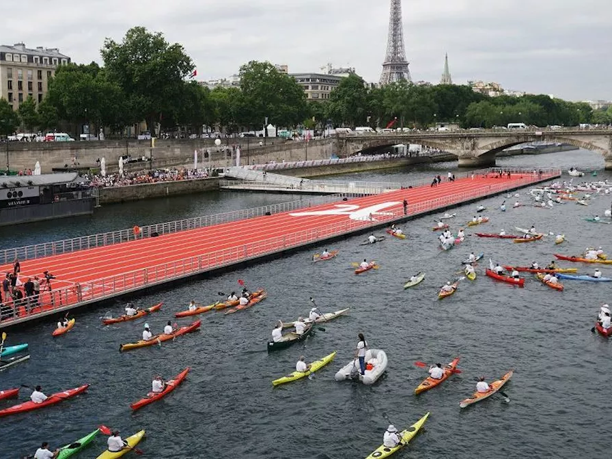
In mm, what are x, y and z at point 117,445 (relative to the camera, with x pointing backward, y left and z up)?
(-27662, 6854, -7846)

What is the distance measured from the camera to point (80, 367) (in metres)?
35.8

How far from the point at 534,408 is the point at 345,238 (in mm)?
37742

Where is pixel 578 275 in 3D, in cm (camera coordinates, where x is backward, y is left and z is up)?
(-5586, -1974, -334)

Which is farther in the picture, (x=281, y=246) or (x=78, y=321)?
(x=281, y=246)

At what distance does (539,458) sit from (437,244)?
130ft

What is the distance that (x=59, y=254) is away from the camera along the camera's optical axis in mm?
58311

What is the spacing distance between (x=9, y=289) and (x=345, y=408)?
2077 centimetres

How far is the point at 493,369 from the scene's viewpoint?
3675 centimetres

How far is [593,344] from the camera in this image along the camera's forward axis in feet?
133

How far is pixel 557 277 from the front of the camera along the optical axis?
2141 inches

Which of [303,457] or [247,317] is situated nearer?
[303,457]

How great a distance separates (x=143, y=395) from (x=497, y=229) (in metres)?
51.1

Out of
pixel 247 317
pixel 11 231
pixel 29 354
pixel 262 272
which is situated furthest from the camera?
pixel 11 231

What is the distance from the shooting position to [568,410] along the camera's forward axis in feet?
106

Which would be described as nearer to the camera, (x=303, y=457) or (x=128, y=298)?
(x=303, y=457)

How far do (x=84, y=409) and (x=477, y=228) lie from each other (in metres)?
52.9

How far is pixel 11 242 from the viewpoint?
67166 millimetres

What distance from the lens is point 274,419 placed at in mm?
31230

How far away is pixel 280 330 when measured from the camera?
39.4 m

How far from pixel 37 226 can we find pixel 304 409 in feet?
171

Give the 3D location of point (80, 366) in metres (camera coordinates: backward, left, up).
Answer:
(-35.85, 10.63, -6.45)

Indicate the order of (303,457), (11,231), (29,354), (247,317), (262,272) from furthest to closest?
(11,231)
(262,272)
(247,317)
(29,354)
(303,457)
